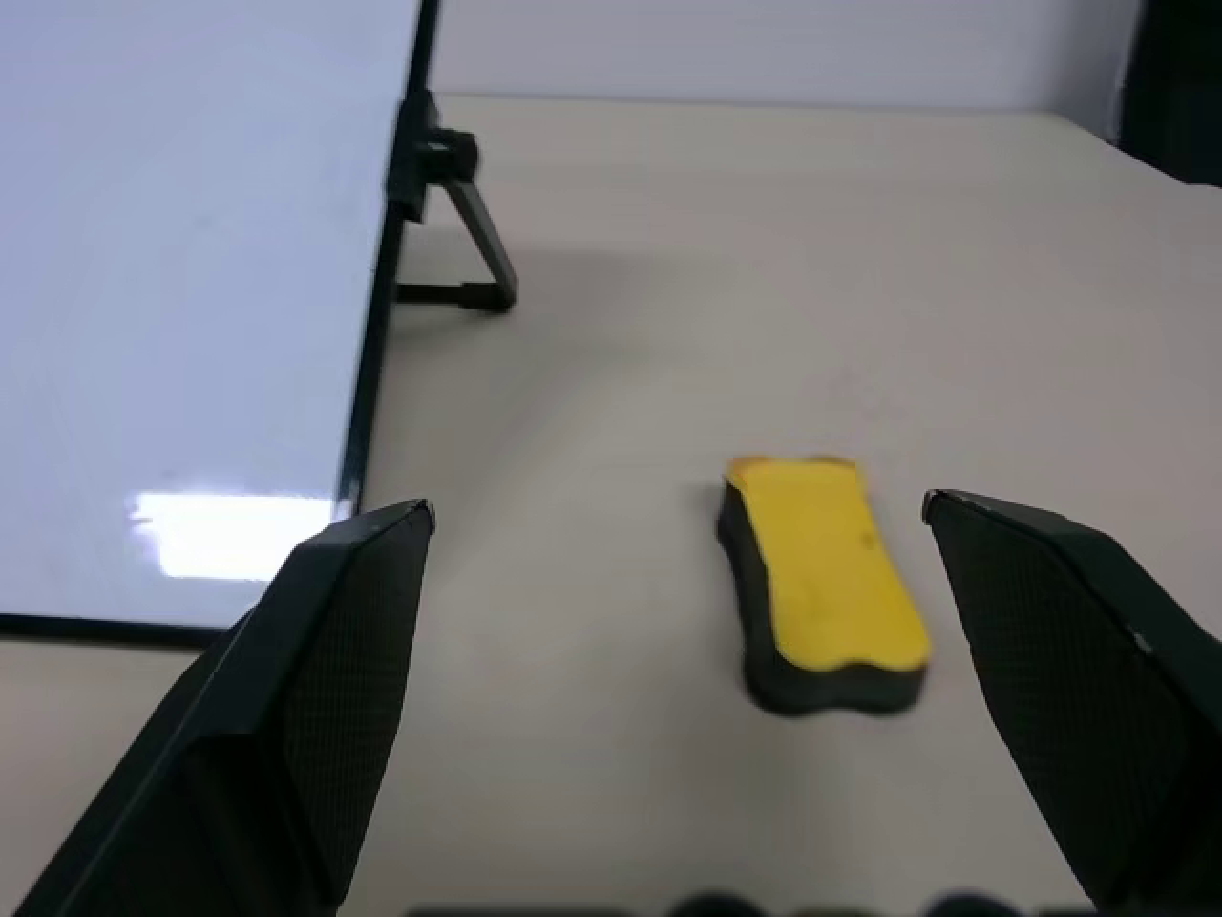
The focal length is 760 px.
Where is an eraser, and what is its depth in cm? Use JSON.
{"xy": [823, 574], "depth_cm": 18.4}
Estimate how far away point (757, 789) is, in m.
0.156
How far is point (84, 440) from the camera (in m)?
0.180
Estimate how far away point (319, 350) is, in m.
0.187
